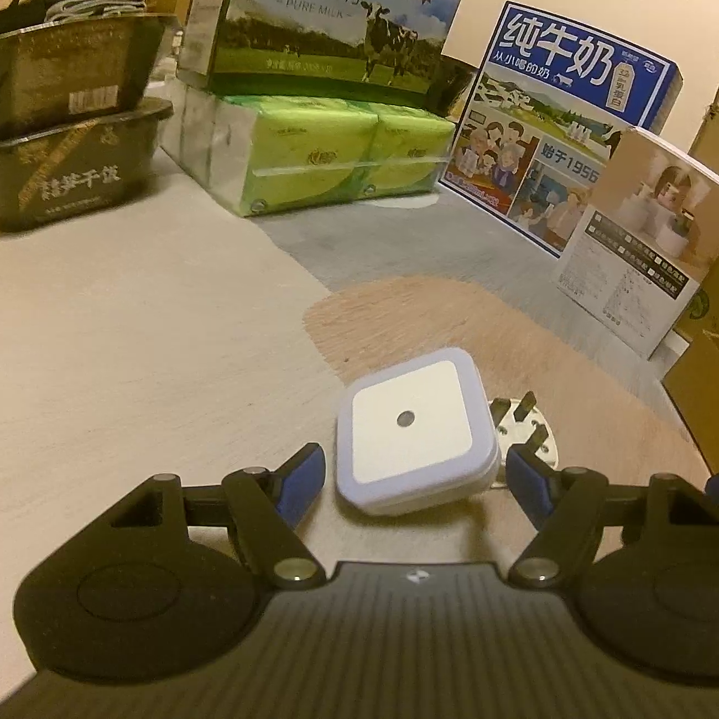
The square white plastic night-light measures 66 millimetres across.
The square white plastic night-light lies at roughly 158 millimetres from the camera.
